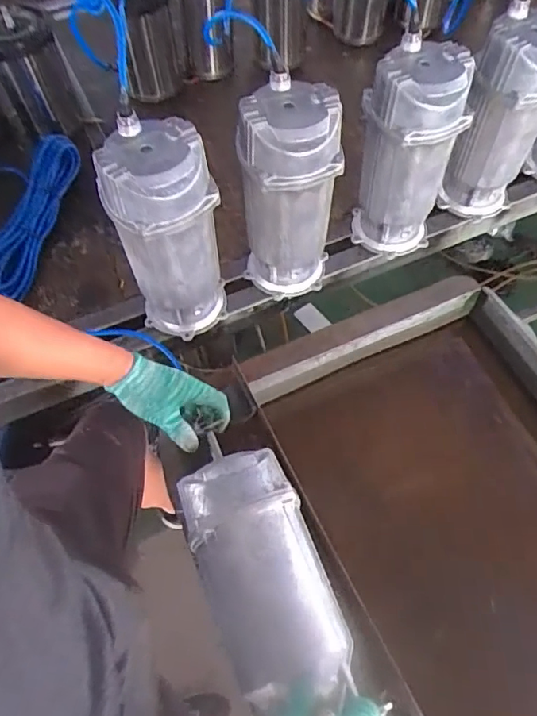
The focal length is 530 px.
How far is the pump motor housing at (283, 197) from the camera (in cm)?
77.4
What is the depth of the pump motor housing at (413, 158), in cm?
81.4
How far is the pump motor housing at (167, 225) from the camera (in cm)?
73.5
